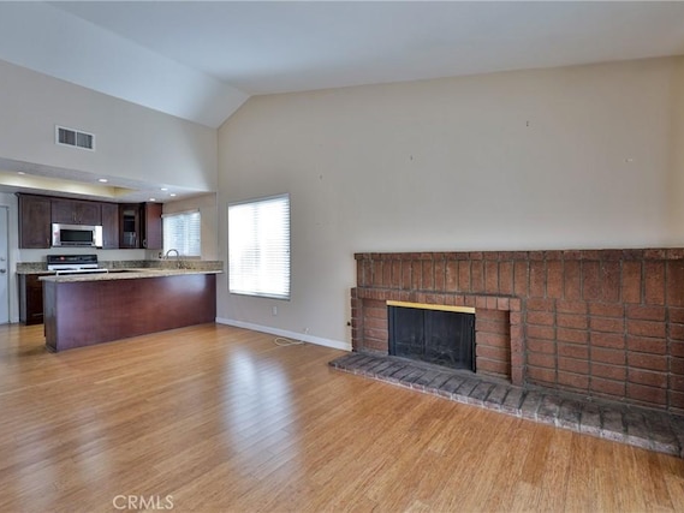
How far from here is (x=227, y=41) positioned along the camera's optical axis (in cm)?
355

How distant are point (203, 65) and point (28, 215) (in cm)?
463

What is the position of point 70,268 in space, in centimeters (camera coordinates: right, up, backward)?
(-524, -23, -676)

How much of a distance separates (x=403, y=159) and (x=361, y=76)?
1.03 meters

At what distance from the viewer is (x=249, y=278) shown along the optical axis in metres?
5.71

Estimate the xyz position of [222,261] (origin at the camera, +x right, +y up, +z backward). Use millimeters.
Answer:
(-2054, -84, -6102)

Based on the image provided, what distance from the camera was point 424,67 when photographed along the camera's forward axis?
3.57 metres

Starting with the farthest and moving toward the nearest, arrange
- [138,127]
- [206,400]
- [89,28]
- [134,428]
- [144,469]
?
1. [138,127]
2. [89,28]
3. [206,400]
4. [134,428]
5. [144,469]

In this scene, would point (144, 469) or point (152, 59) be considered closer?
point (144, 469)

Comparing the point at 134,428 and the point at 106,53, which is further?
the point at 106,53

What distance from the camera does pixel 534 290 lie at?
127 inches

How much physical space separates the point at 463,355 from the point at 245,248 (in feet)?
12.0

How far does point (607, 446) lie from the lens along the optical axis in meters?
2.38

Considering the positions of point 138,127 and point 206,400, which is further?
point 138,127

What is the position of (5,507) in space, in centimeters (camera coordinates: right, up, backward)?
(-170, -127, -177)

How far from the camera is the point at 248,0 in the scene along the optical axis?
111 inches

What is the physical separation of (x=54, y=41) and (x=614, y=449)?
606cm

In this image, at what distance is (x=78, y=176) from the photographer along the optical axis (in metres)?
4.70

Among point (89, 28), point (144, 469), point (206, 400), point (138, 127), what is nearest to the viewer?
point (144, 469)

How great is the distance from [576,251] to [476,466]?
1.94 metres

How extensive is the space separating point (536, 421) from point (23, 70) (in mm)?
6058

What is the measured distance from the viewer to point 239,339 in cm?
507

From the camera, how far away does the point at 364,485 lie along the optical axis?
197cm
